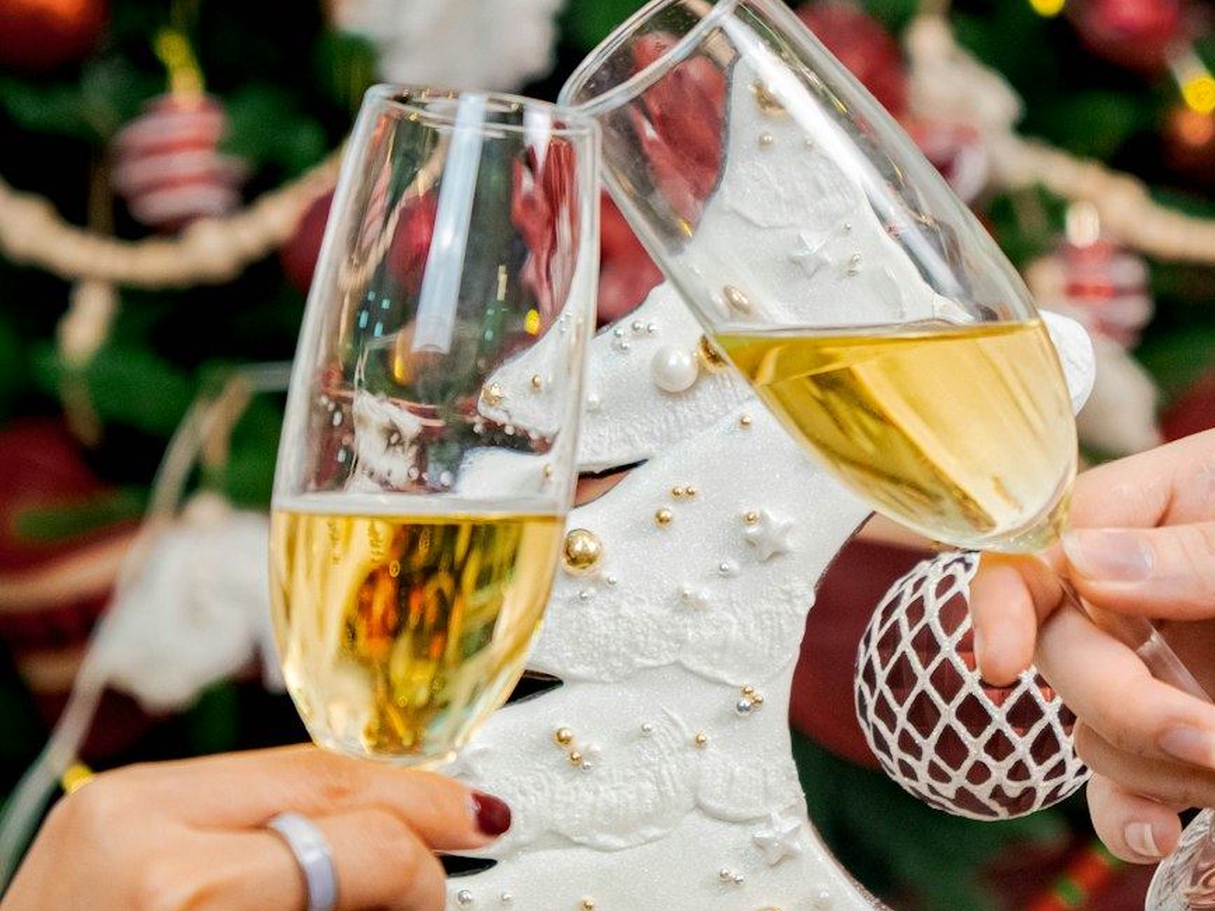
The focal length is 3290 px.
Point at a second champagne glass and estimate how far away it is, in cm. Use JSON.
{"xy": [432, 474], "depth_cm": 62.4}
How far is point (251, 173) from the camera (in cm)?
136.6
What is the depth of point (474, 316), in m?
0.623
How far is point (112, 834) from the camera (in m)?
0.605
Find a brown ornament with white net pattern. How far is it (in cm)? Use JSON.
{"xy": [956, 705], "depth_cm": 79.7}
